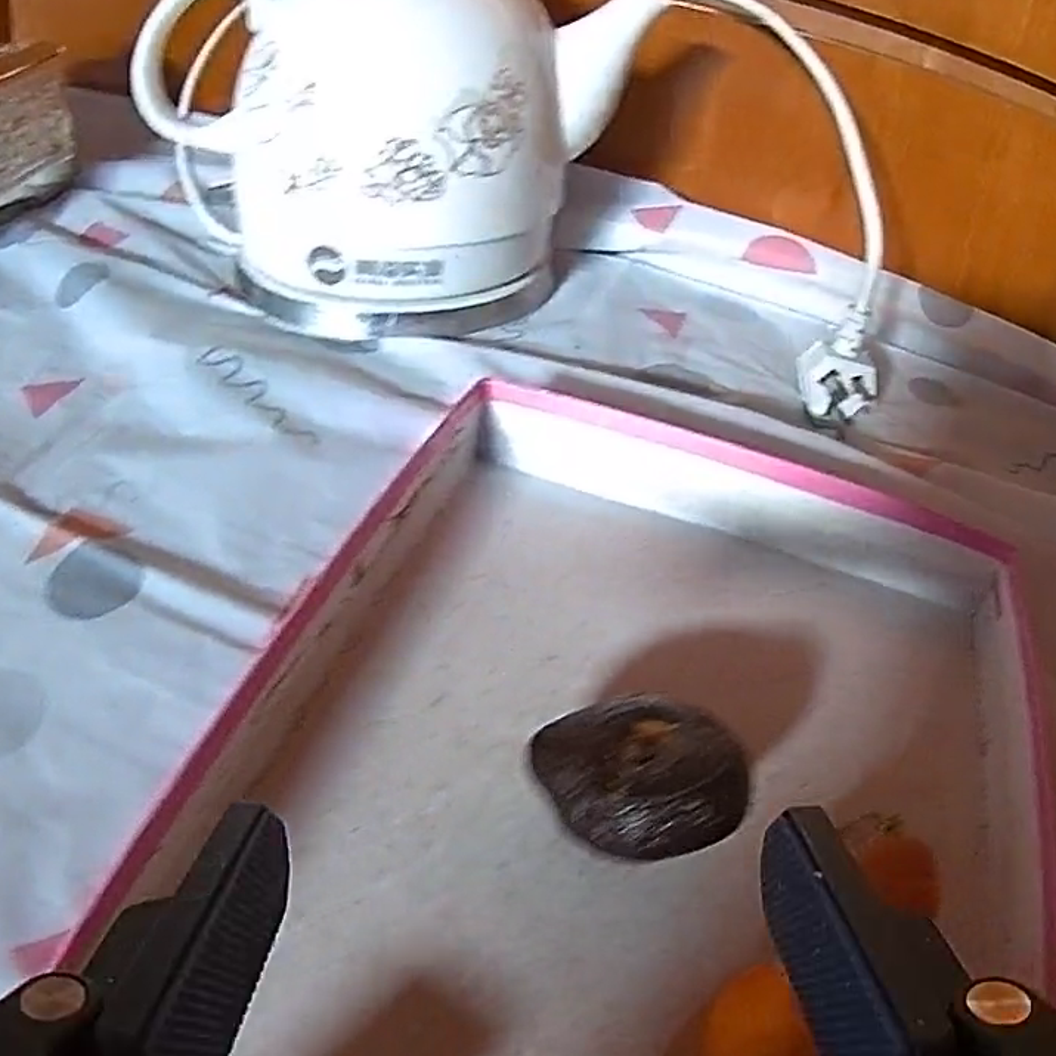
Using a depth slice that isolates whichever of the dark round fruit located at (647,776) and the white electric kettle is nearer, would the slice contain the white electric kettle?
No
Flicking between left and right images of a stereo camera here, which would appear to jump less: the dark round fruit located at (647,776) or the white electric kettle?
The white electric kettle
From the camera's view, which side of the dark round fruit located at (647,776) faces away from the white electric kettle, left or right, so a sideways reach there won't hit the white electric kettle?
Right
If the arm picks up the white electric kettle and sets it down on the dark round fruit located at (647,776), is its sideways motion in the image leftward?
No
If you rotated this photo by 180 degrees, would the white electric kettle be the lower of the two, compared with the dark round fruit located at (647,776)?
Yes
